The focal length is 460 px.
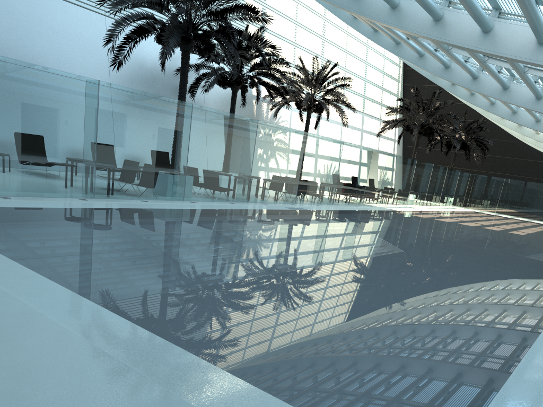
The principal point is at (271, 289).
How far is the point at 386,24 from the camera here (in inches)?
360

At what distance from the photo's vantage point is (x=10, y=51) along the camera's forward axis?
14.7 meters

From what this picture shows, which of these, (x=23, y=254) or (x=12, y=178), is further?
(x=12, y=178)

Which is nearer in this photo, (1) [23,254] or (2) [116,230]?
(1) [23,254]

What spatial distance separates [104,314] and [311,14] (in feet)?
96.5

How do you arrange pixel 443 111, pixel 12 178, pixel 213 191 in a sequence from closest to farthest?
pixel 12 178, pixel 213 191, pixel 443 111

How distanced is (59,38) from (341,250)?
1339 centimetres

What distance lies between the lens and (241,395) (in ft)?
10.5

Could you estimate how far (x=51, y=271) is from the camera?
5.29 metres

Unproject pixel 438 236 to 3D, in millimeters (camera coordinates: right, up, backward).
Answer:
(5293, 1679, -14672)

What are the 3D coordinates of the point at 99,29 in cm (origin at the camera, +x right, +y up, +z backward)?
(-635, 962, -1712)

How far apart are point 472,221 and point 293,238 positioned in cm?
1676

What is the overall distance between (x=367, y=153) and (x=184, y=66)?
34.4 ft

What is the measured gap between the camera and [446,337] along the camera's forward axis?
16.8 ft

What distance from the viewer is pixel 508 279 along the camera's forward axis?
30.3 ft

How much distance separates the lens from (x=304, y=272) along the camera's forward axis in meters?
7.12

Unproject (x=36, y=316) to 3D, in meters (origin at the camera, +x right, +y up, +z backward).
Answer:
(-1.98, -0.23, -3.91)

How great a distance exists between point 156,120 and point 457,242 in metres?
9.28

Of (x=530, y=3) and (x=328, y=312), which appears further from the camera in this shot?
(x=530, y=3)

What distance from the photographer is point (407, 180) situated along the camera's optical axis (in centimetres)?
2572

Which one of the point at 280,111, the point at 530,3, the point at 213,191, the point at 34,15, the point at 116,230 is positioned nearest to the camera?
the point at 530,3

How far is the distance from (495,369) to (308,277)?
3030mm

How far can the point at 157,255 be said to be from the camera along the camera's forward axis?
6.76 meters
